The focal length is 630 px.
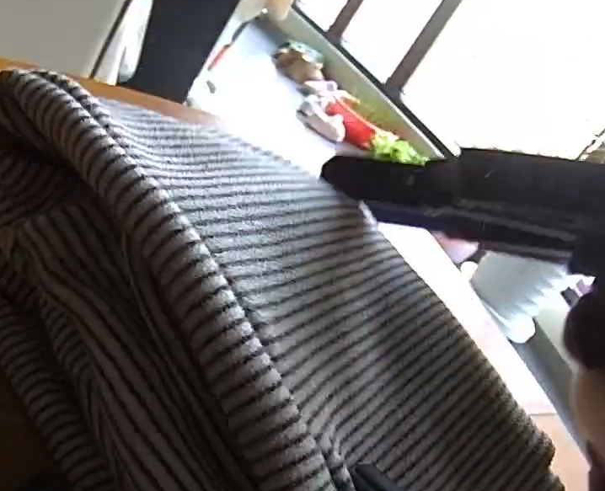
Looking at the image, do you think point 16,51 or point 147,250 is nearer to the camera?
point 147,250

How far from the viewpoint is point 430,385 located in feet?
0.556

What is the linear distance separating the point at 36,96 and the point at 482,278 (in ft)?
6.121

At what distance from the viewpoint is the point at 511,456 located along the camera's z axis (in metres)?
0.170

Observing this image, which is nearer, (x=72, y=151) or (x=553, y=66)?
(x=72, y=151)

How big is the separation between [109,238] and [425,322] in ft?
0.314

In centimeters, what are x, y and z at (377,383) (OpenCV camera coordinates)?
(2.0, 3.4, 15.7)

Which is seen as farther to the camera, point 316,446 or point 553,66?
point 553,66

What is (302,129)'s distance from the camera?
2469 millimetres

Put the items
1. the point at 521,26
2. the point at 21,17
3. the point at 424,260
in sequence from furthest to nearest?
the point at 521,26
the point at 21,17
the point at 424,260

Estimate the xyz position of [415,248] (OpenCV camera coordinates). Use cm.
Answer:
(8.3, 0.1, 45.8)

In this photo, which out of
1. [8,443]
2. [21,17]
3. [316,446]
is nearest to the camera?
[316,446]

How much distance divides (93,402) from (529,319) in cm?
190.1

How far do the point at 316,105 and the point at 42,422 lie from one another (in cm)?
254.2

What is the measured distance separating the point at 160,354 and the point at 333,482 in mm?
44

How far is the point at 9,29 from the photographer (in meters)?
0.649

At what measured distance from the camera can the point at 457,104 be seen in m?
2.759

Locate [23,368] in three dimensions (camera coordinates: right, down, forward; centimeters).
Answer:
(-7.2, 3.1, 15.0)

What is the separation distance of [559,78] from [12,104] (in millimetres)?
2573

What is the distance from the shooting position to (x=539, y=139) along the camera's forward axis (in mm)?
2411

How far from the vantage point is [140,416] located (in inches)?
4.86

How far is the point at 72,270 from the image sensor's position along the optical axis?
0.439 feet

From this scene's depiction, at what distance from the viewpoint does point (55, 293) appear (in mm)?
133
